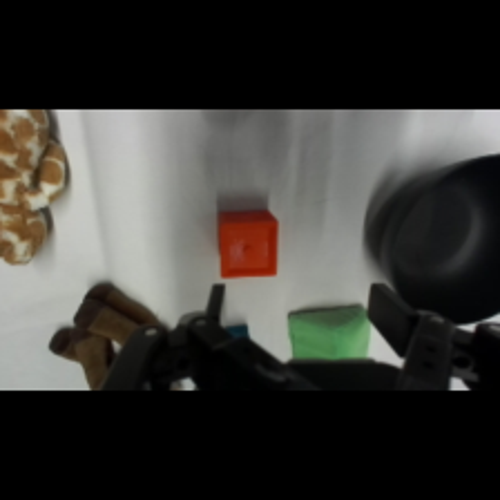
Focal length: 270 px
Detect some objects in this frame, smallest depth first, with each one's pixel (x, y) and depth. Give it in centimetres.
giraffe plush toy: [32, 166], 23.7 cm
red cube: [248, 242], 25.3 cm
brown plush toy: [106, 315], 27.1 cm
green block: [342, 333], 31.3 cm
black bowl: [438, 246], 31.8 cm

